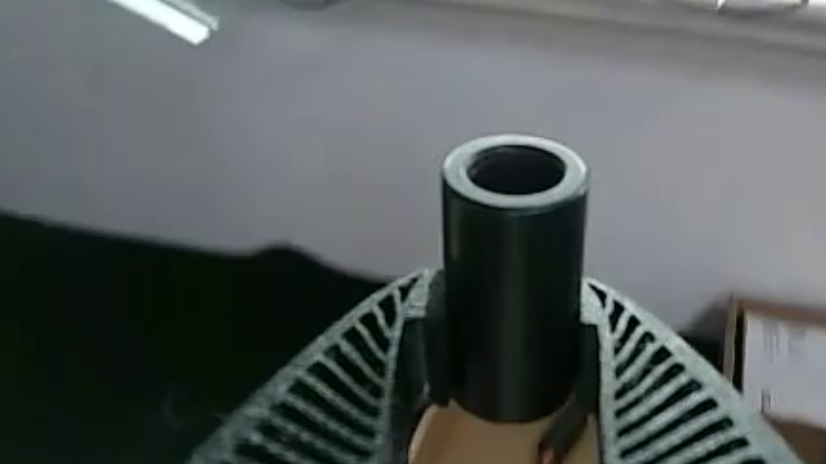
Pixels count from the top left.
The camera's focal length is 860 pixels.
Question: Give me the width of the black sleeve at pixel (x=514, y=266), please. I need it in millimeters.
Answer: About 20 millimeters

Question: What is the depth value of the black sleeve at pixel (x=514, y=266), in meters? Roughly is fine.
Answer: About 0.12 meters

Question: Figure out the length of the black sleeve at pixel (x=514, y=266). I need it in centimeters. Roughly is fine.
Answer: About 4 centimeters

